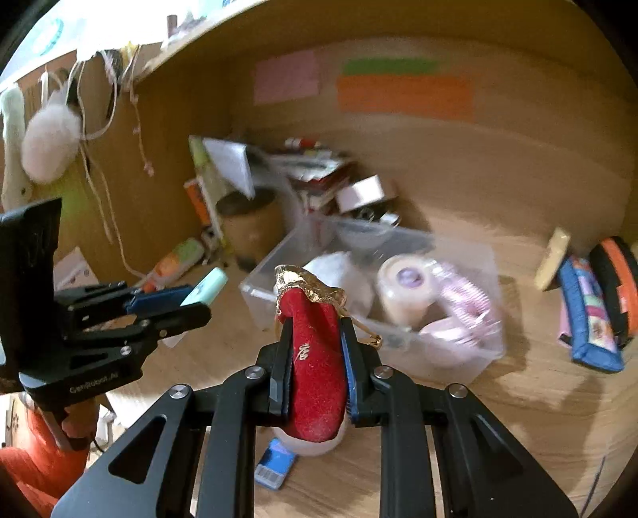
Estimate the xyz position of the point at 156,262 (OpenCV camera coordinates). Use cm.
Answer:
(-30.3, -0.7, 40.2)

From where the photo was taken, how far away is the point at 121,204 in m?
0.311

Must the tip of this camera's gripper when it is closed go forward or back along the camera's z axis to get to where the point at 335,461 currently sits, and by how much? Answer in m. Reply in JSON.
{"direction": "forward", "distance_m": 0.035}

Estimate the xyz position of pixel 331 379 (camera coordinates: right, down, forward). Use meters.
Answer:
(0.006, 0.039, 0.079)

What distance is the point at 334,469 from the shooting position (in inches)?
6.21

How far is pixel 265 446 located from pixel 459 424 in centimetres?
19.5

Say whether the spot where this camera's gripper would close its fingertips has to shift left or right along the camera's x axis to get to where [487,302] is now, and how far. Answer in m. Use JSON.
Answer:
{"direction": "right", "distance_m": 0.128}

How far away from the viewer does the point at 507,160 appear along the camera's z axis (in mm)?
245

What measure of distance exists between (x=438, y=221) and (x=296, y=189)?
0.234 m

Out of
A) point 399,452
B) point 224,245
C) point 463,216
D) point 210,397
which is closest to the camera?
point 399,452

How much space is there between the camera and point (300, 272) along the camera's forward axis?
0.140 m

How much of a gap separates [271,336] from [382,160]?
309mm

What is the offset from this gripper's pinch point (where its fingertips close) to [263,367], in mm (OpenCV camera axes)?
(-20, 1, -46)

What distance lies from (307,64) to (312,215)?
0.266m

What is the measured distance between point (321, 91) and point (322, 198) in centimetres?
18.9

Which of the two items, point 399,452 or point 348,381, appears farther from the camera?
point 348,381

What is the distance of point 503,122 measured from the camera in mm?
218

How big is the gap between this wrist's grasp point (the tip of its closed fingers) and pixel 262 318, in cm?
15.8

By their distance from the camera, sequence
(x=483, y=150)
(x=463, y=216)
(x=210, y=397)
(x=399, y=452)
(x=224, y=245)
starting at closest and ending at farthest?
(x=399, y=452) < (x=210, y=397) < (x=483, y=150) < (x=463, y=216) < (x=224, y=245)

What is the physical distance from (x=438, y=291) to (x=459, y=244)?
12.8 cm

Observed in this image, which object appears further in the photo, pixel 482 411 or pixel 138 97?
pixel 138 97

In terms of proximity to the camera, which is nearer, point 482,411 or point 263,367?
point 482,411

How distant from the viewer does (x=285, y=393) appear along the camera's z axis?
72mm

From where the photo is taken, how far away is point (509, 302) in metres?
0.264

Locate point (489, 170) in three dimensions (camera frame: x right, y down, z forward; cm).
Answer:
(25.2, -13.8, 27.2)

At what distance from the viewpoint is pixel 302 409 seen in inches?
2.75

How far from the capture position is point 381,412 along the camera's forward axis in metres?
0.065
